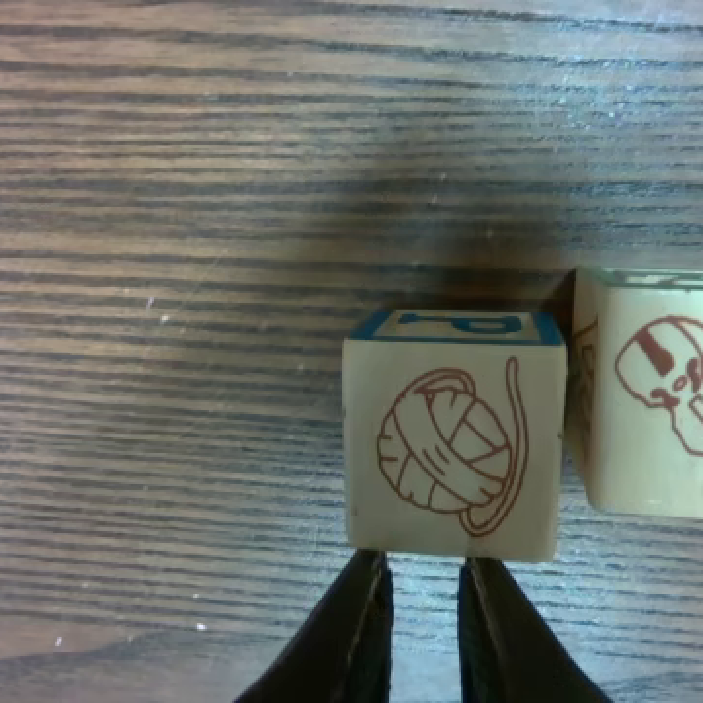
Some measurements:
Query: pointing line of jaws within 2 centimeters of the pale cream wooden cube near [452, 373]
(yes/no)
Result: no
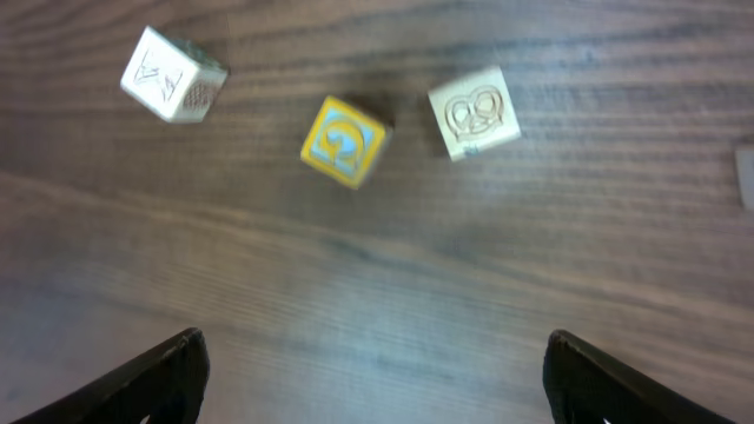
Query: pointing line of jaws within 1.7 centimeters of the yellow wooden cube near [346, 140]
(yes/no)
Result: no
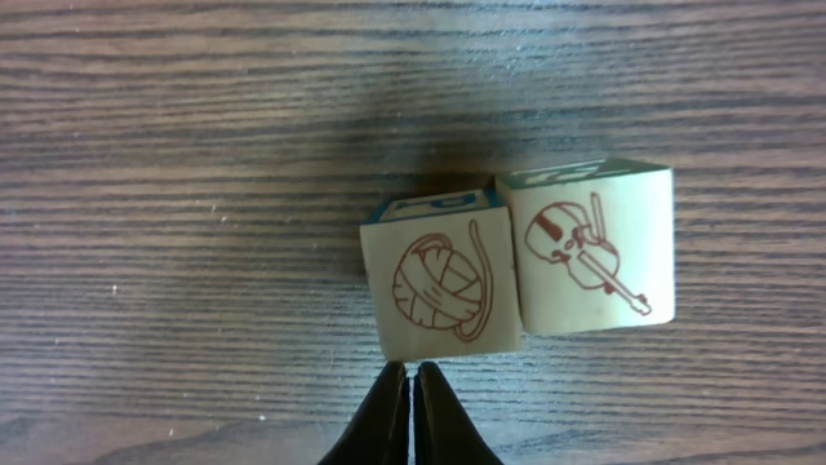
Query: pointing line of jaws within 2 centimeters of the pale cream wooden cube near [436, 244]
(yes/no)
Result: no
